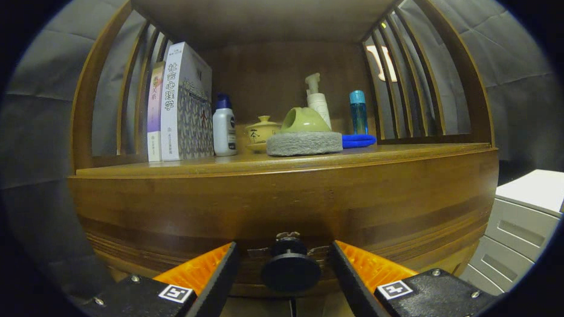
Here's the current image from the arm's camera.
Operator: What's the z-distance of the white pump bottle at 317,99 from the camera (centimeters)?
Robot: approx. 40.9 centimeters
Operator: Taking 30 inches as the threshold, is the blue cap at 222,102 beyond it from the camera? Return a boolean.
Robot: false
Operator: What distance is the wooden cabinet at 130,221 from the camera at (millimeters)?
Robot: approx. 142 millimeters
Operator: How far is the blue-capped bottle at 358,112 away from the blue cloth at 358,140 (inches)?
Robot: approx. 4.3 inches
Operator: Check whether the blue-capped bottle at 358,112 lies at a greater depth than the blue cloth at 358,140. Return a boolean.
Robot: true
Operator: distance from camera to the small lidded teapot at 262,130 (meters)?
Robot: approx. 0.372 meters
